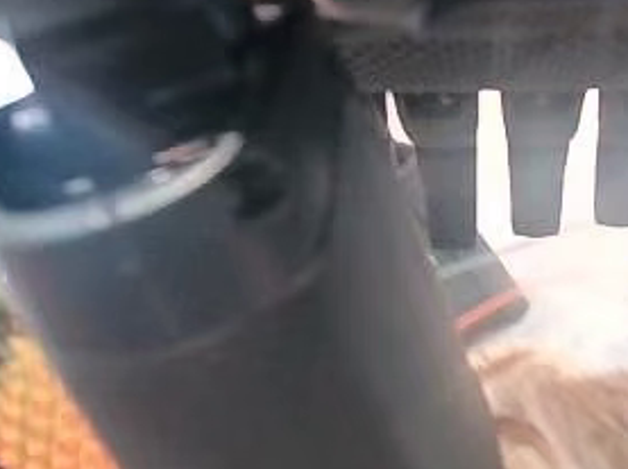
Query: please estimate depth for the point at (440, 55)
Answer in inches. No need to be exact.
Result: 3 inches
Query: please estimate depth for the point at (434, 62)
Answer in inches. No need to be exact.
Result: 3 inches
Query: Tell me the distance between the point at (218, 402) and the point at (21, 200). Answer in inches. No need to be exact.
Result: 1 inch
